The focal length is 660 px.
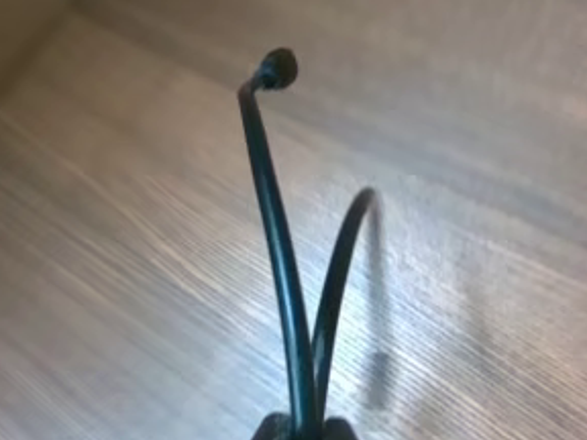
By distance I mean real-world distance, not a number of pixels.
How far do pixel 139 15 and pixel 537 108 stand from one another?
26.5 cm

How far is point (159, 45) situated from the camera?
431mm

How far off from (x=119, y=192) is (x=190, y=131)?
0.184 ft

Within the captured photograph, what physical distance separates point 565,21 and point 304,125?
15.2 centimetres

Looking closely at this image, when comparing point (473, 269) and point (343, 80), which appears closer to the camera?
point (473, 269)

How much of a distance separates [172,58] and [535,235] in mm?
247

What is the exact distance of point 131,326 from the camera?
1.198 ft

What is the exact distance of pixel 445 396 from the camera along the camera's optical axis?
303 mm

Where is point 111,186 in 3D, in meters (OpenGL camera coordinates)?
(-0.110, 0.020, -0.402)

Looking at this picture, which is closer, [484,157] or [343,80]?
[484,157]

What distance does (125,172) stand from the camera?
0.403 meters

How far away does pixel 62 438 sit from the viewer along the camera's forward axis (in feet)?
1.162

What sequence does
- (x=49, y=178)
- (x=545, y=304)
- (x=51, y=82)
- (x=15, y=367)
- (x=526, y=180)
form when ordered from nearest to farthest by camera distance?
(x=545, y=304), (x=526, y=180), (x=15, y=367), (x=49, y=178), (x=51, y=82)

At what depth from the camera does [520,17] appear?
359 mm

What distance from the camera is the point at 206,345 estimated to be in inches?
13.71

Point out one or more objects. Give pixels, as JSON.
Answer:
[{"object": "separate thin black cable", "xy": [282, 235]}]

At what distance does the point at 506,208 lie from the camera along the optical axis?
32.5cm

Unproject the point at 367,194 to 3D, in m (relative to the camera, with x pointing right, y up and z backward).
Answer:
(0.039, 0.014, -0.350)
